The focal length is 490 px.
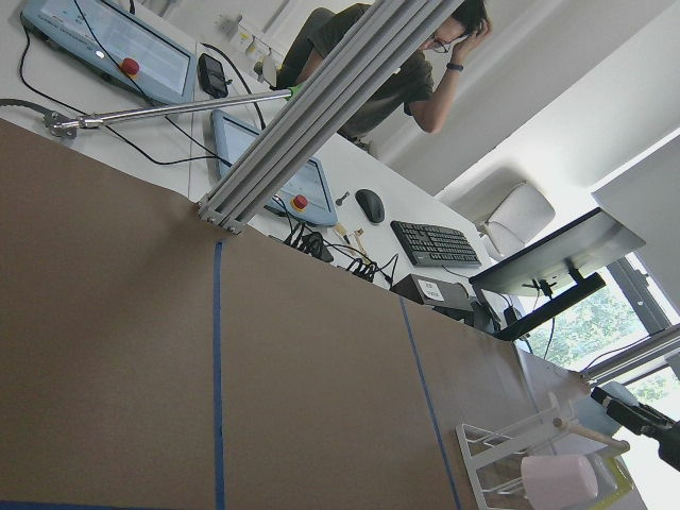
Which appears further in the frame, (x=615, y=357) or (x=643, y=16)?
(x=643, y=16)

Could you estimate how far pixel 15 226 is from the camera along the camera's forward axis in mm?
486

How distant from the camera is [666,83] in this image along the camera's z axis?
2252 mm

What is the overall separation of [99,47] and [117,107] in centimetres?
11.7

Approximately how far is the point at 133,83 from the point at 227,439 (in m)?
0.666

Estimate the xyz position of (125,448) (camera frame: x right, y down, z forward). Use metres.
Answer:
(-0.190, 0.170, 0.438)

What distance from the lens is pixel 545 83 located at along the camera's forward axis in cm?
224.1

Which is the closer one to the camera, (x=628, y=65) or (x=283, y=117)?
(x=283, y=117)

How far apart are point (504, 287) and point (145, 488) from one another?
3.256ft

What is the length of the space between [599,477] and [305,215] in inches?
26.85

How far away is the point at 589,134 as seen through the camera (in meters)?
2.420

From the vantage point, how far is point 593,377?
1375 millimetres

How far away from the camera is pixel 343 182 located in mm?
1312

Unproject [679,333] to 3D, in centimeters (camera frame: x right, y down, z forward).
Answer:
(85.4, 19.0, 123.9)

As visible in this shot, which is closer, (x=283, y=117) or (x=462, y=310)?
(x=283, y=117)

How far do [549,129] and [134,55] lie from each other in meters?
1.985

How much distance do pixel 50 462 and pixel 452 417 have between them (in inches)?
24.28

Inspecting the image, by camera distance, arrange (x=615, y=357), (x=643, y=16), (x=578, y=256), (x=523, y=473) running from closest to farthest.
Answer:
1. (x=523, y=473)
2. (x=578, y=256)
3. (x=615, y=357)
4. (x=643, y=16)

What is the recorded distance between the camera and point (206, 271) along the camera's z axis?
0.631m

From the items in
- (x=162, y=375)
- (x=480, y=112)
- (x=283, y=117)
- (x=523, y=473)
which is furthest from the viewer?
(x=480, y=112)

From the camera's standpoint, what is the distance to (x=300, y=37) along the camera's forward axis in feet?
5.881

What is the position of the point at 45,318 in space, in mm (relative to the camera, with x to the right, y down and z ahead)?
(-273, 56, 455)

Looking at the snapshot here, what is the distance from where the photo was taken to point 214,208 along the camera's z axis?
2.177ft
